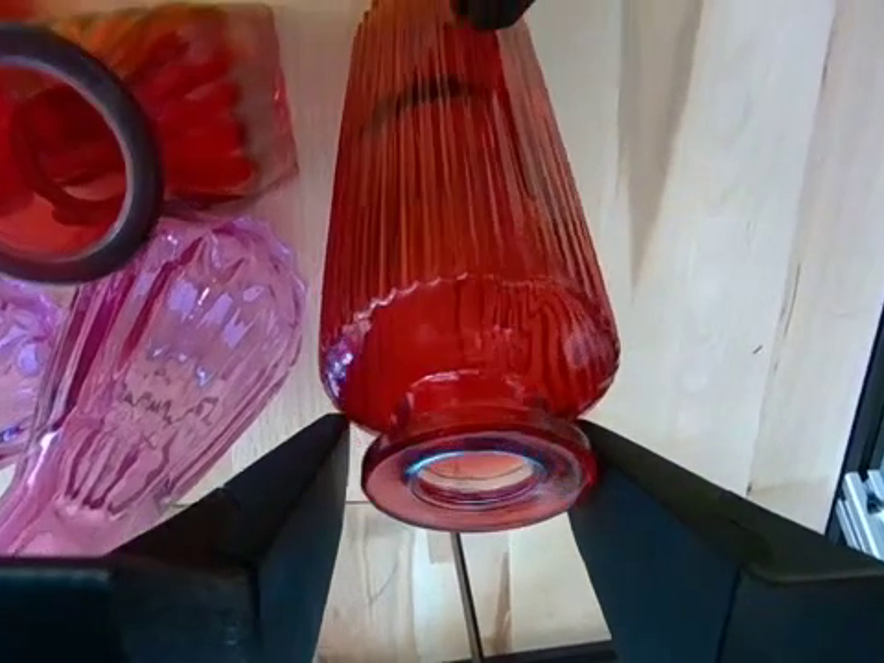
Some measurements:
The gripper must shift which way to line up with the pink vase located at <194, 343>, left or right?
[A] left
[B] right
A
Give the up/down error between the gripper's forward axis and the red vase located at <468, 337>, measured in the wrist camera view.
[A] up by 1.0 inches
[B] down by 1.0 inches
A
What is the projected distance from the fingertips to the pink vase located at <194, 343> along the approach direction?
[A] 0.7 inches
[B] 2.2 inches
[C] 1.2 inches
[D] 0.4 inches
B
